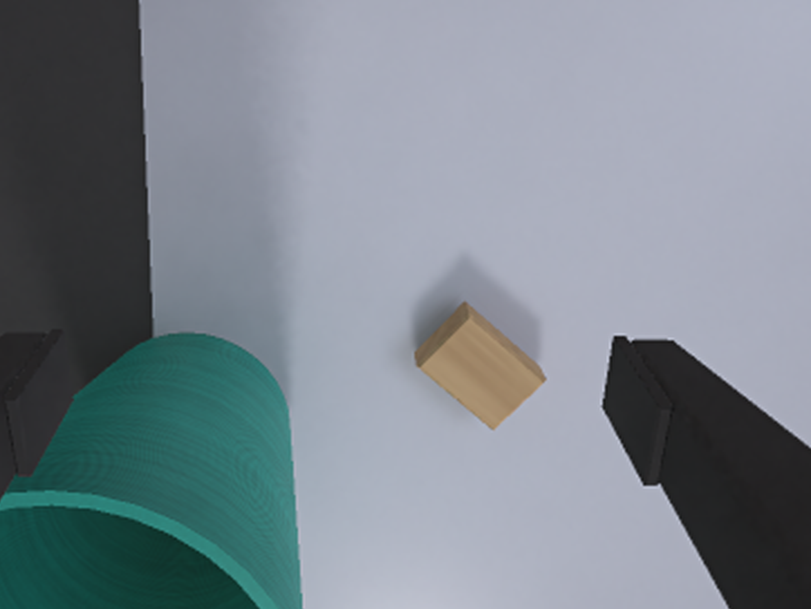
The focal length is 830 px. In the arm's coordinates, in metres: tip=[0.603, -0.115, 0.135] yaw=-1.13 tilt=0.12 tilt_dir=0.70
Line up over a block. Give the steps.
Block: at (478, 366)
Spot straight below the gripper: (348, 227)
Offset right in the image ~ 0.038 m
Offset up in the image ~ -0.038 m
Image right, in the arm's axes = (cos(yaw), sin(yaw)) = (cos(-1.13), sin(-1.13)) = (0.427, -0.904)
Image up, in the arm's axes = (-sin(yaw), cos(yaw)) = (0.904, 0.427)
Move = offset right * image right + offset up * image up = 0.038 * (0.427, -0.904) + (-0.038) * (0.904, 0.427) = (-0.018, -0.051) m
Target = tip + move = (0.603, -0.115) + (-0.018, -0.051) = (0.585, -0.166) m
Distance to move = sqrt((-0.018)**2 + (-0.051)**2) = 0.054 m
Lined up before the move (within 0.02 m)? 0.054 >= 0.02, so no
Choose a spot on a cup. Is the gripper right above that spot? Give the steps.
Cup: at (124, 607)
Spot straight below the gripper: (348, 227)
Offset right in the image ~ -0.061 m
Offset up in the image ~ -0.098 m
Image right, in the arm's axes = (cos(yaw), sin(yaw)) = (cos(-1.13), sin(-1.13)) = (0.427, -0.904)
Image up, in the arm's axes = (-sin(yaw), cos(yaw)) = (0.904, 0.427)
Move = offset right * image right + offset up * image up = -0.061 * (0.427, -0.904) + (-0.098) * (0.904, 0.427) = (-0.115, 0.013) m
Target = tip + move = (0.603, -0.115) + (-0.115, 0.013) = (0.488, -0.102) m
Distance to move = sqrt((-0.115)**2 + 0.013**2) = 0.116 m
Lined up (within 0.02 m)? 0.116 >= 0.02, so no
